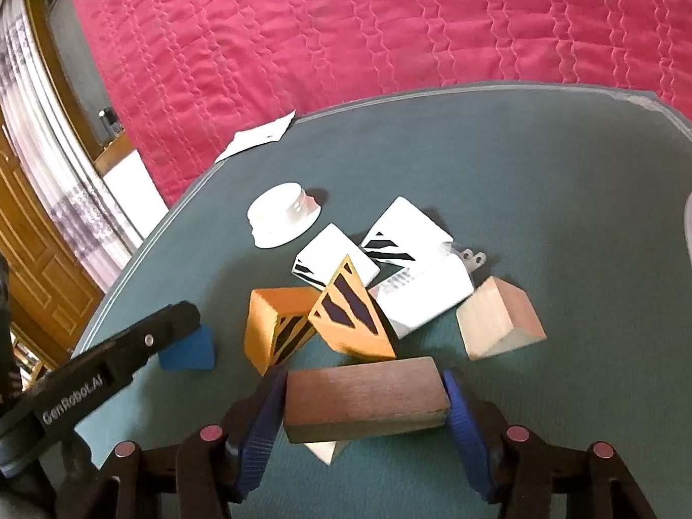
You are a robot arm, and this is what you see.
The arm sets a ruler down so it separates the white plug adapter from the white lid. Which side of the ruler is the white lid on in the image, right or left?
left
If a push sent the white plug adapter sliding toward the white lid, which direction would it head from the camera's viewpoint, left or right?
left
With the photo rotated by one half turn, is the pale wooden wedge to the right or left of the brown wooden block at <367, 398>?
left
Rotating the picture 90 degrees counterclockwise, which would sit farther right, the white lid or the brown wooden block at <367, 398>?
the brown wooden block
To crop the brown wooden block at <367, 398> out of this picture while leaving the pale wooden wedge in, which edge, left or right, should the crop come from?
left
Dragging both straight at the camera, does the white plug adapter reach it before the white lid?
yes
